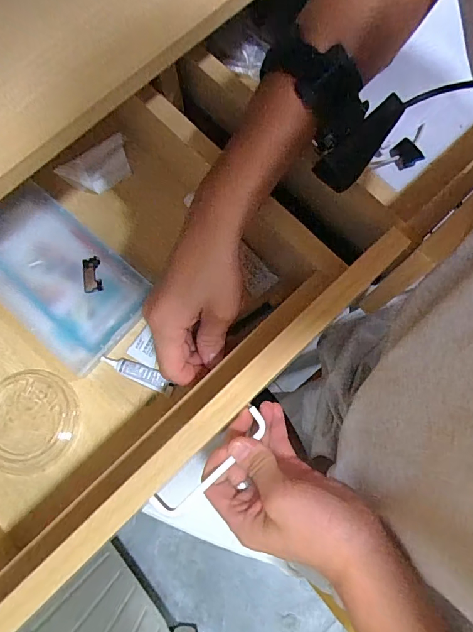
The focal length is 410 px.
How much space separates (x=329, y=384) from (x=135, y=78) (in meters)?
0.326

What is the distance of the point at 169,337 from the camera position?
28.9 centimetres

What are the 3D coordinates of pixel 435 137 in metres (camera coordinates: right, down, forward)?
(0.208, -0.187, 0.429)

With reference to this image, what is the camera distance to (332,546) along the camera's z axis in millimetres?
255

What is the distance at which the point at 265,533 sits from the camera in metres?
0.274

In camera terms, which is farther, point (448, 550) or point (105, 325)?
point (105, 325)

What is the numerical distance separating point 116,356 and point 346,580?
25.1 centimetres

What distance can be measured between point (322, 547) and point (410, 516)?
0.062m

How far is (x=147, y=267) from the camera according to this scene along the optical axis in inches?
15.35

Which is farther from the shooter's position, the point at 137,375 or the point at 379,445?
the point at 137,375

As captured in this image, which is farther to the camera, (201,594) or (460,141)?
(201,594)

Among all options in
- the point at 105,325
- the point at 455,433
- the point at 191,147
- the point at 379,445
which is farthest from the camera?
the point at 105,325

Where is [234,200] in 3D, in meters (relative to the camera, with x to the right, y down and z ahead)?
(-0.002, -0.080, 0.286)

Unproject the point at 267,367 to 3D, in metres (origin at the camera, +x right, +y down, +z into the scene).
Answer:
(0.019, 0.031, 0.251)

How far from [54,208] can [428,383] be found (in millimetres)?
362

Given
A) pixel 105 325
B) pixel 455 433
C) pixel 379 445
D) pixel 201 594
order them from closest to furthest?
pixel 455 433 → pixel 379 445 → pixel 105 325 → pixel 201 594

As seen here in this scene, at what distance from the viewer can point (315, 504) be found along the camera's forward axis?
266 millimetres

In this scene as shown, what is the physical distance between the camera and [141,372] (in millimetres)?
364

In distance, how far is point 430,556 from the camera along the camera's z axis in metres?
0.240

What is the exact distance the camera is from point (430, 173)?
411 mm

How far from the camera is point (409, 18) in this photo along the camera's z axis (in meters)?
0.277

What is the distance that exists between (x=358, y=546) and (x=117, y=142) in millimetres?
413

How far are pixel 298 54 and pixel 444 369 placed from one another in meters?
0.221
